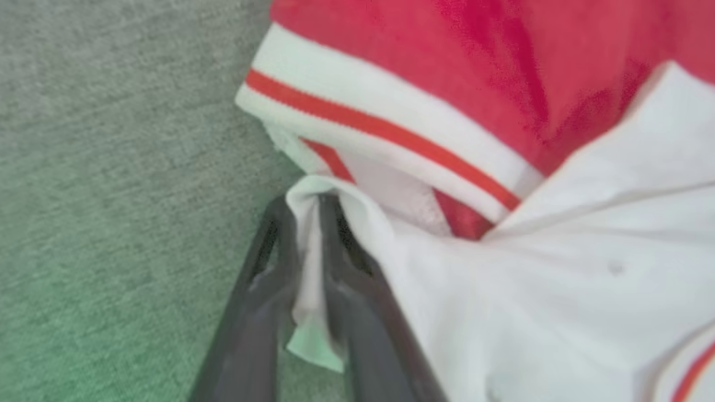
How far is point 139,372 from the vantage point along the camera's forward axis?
92mm

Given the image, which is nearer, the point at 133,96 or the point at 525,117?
the point at 133,96

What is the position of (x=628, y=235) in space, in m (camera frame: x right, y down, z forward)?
(0.067, 0.008, 0.117)

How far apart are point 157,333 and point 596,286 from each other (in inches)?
4.04

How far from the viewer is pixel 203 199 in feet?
0.300

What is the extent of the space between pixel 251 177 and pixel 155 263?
1.06 inches

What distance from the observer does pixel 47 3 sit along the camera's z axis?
0.265 feet

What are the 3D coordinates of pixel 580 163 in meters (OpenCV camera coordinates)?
(0.052, -0.009, 0.110)

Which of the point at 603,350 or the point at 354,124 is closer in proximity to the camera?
the point at 354,124

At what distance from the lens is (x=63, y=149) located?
8.4cm

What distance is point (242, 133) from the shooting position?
9.2 cm

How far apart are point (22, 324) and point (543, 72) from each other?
0.127 metres

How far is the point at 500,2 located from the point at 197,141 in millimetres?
76

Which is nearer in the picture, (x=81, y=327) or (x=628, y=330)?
(x=81, y=327)

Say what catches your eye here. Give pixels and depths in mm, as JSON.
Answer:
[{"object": "white sleeve", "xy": [645, 237], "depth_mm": 119}]

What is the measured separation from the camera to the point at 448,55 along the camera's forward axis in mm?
100

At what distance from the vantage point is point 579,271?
4.46 inches

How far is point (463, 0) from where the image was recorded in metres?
0.103
